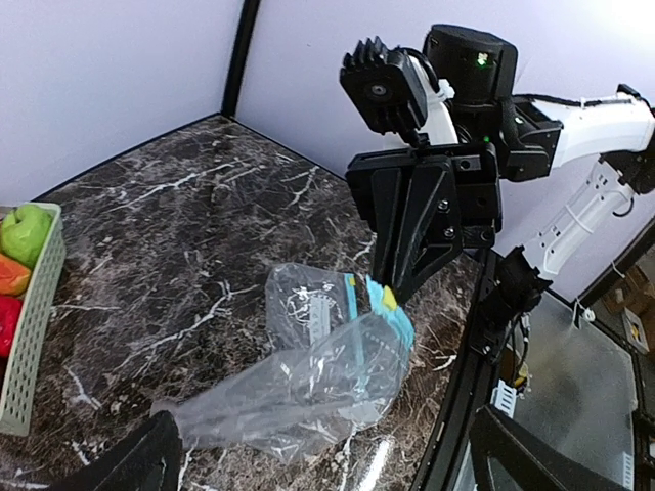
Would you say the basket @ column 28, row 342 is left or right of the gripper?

Left.

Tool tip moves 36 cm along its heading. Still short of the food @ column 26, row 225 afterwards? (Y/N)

N.

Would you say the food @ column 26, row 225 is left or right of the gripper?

Left!

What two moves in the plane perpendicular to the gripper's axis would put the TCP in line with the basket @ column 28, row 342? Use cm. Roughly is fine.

Move the gripper 32 cm left and 12 cm down.

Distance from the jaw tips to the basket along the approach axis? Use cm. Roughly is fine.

Something like 15 cm.

